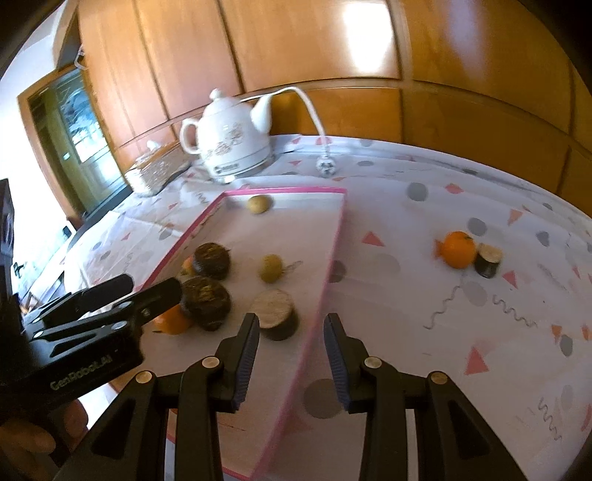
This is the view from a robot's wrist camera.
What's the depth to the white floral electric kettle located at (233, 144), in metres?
0.382m

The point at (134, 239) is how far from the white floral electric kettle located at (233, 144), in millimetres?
268mm

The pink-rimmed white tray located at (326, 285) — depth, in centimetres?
17.9cm

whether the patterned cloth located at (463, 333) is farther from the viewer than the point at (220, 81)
nope

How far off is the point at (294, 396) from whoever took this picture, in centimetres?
14.2cm

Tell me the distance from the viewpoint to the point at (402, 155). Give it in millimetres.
366mm

